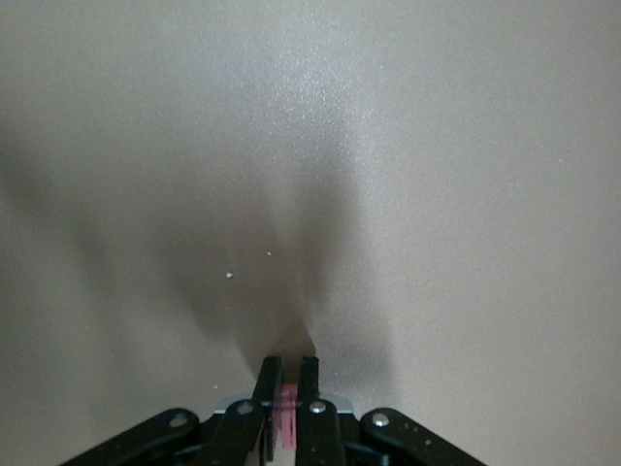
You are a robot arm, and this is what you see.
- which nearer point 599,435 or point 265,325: Point 265,325.
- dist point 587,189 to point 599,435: 12 cm.
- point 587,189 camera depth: 16 cm.
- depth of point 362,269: 15 cm.
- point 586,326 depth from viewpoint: 17 cm.
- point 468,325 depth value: 16 cm.
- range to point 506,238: 16 cm.
